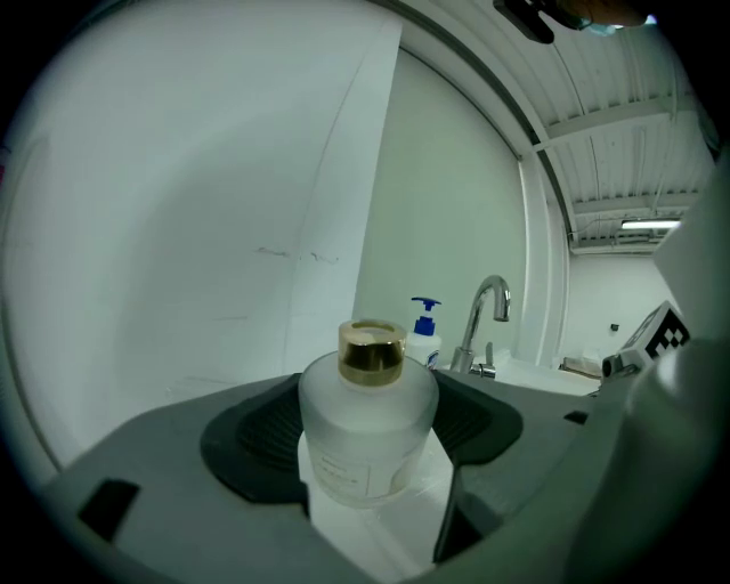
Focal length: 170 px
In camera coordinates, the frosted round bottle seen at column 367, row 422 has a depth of 73 mm.
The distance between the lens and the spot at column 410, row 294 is 517 mm.
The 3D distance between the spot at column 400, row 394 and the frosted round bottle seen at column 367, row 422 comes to 23 mm.
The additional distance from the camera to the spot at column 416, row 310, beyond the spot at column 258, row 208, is 333 mm.
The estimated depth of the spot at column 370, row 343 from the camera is 72 mm.
